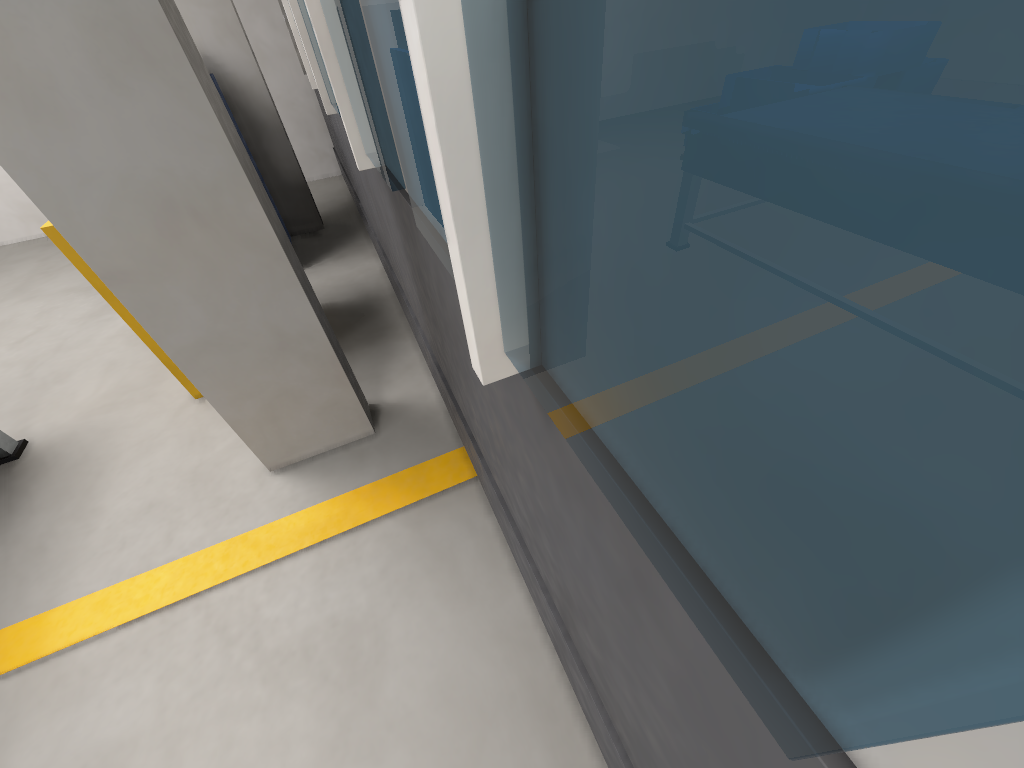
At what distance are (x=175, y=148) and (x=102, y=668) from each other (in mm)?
1857

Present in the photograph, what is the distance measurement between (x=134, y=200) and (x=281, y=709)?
5.603ft

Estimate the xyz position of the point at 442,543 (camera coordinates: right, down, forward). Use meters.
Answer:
(-0.299, 0.687, 1.738)

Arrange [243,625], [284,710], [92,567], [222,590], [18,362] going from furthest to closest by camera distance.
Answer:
[18,362]
[92,567]
[222,590]
[243,625]
[284,710]

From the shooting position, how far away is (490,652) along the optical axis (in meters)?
1.435

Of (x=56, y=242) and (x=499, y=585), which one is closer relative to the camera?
(x=499, y=585)

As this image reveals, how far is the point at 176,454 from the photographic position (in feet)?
7.312

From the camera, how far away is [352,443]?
2.182 metres

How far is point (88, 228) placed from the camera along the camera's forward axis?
48.38 inches

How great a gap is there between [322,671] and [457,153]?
68.47 inches

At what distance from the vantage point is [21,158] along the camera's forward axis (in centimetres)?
108.8

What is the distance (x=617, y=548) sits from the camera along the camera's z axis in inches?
21.37

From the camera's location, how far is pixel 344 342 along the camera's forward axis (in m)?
2.854

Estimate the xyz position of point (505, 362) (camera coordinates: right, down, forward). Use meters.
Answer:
(-0.010, -0.032, 0.598)

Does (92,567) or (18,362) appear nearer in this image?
(92,567)

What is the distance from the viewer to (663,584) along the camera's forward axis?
0.446 m

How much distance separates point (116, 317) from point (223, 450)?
2.267 meters

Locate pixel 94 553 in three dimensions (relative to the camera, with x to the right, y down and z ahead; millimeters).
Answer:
(-1902, 772, 1839)

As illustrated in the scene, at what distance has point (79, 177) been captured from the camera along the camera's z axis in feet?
3.788

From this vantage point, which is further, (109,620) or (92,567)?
(92,567)

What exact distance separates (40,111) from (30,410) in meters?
2.587

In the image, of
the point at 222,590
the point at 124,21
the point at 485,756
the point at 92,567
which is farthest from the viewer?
the point at 92,567

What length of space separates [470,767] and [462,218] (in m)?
1.559
